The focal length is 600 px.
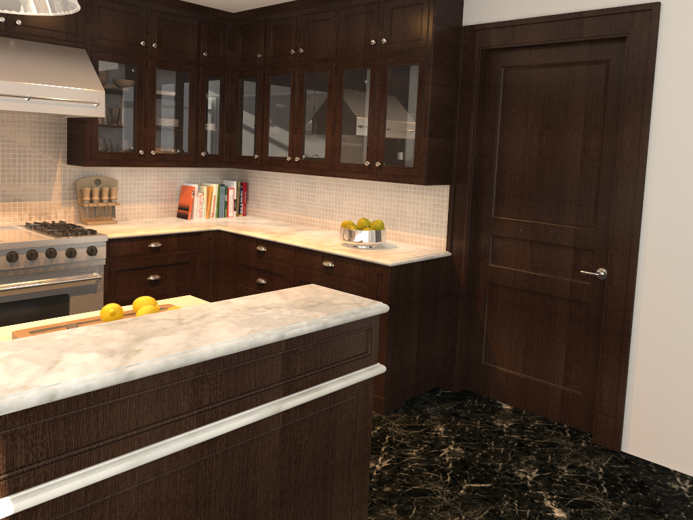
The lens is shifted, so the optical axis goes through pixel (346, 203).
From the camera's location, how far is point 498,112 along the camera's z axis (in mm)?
3693

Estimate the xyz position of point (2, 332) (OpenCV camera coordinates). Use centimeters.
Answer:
(-110, 41, 190)

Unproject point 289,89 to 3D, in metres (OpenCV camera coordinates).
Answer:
(-0.42, -0.85, 4.43)

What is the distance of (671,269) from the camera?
9.81 ft

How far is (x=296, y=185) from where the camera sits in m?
4.86

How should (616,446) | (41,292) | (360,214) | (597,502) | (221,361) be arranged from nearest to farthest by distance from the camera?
(221,361)
(597,502)
(616,446)
(41,292)
(360,214)

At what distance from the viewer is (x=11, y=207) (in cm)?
405

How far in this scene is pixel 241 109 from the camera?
4.84m

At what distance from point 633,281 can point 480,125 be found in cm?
128

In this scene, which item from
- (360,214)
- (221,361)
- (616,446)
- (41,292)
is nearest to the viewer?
(221,361)

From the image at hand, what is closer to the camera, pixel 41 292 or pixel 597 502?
pixel 597 502

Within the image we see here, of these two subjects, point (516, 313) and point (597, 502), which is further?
point (516, 313)

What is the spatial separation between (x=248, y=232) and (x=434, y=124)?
1.58 m

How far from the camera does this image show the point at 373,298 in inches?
139

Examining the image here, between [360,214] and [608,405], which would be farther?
[360,214]

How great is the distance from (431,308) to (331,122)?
4.68 ft

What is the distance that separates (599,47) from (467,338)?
1933 mm

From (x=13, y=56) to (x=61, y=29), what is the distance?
431mm

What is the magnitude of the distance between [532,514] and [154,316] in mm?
1979

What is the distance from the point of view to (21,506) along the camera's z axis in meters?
1.04

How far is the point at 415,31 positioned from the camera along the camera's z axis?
364cm

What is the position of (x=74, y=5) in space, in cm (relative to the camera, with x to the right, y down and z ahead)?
(-59, -43, 129)

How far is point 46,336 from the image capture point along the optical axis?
4.36 feet
